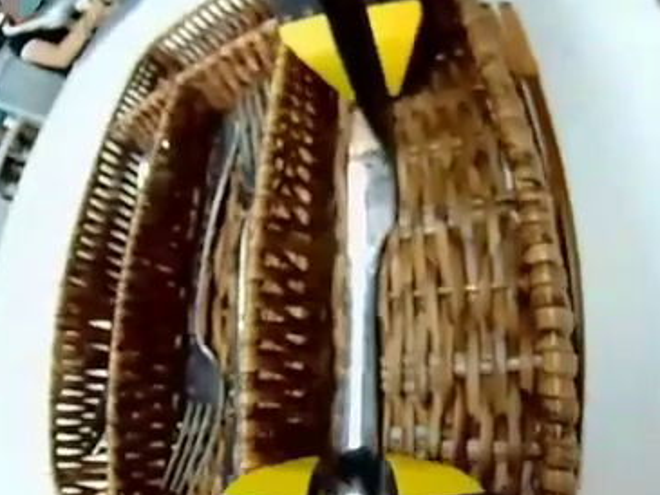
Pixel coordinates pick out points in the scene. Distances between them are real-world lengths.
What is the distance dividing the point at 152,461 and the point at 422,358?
0.427ft

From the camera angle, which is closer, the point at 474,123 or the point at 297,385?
the point at 297,385

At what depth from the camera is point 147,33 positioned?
0.475 meters

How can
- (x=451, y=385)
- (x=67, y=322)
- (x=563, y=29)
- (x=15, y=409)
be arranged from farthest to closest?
(x=15, y=409) → (x=67, y=322) → (x=563, y=29) → (x=451, y=385)

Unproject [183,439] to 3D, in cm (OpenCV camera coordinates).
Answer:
(-7.0, 8.8, 15.4)

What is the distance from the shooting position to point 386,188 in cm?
15.3

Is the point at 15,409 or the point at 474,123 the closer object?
the point at 474,123

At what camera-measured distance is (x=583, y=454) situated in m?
0.089

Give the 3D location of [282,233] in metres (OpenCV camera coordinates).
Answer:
(-0.016, -0.005, 0.132)

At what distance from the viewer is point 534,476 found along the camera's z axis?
9.0 cm

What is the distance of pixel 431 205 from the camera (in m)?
0.142

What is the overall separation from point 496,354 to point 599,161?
85mm

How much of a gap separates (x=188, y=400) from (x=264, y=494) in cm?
10.0

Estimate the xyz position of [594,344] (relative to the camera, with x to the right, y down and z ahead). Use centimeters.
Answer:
(8.6, 2.8, 10.0)

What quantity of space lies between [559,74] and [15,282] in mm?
687

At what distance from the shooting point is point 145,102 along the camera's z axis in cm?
21.8

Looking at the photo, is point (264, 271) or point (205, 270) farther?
point (205, 270)

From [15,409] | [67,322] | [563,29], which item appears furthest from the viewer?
[15,409]

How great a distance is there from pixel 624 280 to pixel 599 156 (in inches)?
1.96

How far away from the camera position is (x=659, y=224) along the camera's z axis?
99 millimetres

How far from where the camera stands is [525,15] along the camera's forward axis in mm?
156

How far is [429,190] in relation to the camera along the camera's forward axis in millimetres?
144

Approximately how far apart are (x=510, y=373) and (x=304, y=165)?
10.9cm
